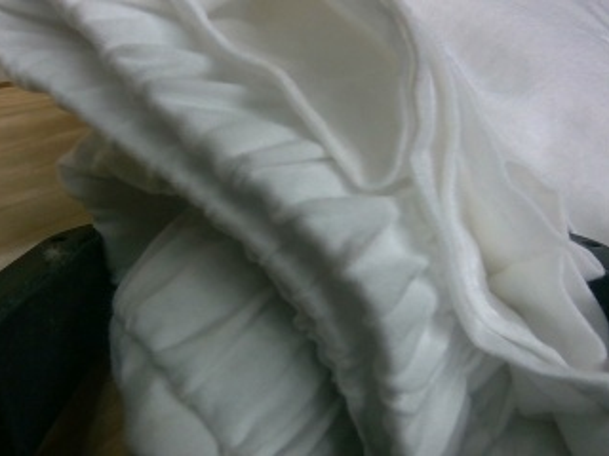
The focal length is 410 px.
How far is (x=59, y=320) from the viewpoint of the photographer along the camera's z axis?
0.216 feet

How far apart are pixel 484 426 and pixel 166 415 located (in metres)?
0.05

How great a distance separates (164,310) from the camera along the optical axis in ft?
0.21

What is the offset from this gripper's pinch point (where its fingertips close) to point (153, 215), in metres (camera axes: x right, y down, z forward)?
(-0.030, -0.010, -0.038)

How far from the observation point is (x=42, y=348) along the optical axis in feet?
0.20

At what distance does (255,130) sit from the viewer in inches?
2.41

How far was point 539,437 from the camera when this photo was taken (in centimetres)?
6.7

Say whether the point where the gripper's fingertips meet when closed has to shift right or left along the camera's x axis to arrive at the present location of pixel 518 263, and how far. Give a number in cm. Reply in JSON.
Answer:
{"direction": "right", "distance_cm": 3.4}

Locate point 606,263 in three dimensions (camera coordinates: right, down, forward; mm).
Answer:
(51, 6, 73)

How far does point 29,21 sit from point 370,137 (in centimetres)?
5.7

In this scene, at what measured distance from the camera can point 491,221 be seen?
72 mm

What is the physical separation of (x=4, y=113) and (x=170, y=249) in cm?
7.2

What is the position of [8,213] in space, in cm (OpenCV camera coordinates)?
(-6.9, -0.3, 9.1)

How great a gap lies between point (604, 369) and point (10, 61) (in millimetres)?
103

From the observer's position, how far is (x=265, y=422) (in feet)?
0.20

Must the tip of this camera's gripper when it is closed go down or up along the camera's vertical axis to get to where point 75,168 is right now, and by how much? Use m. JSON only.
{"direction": "up", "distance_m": 0.019}

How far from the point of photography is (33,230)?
0.302 feet

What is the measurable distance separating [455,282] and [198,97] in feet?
0.15

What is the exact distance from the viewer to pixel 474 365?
64 mm

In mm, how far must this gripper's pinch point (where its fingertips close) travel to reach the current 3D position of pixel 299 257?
54

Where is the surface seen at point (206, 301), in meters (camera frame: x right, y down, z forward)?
(-0.015, 0.012, 0.064)
